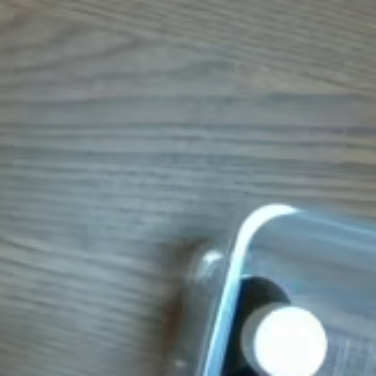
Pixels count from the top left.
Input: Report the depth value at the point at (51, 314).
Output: 387 mm.
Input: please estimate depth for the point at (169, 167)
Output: 411 mm.
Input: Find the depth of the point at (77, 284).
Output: 392 mm.
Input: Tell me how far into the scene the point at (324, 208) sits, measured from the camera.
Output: 432 mm.
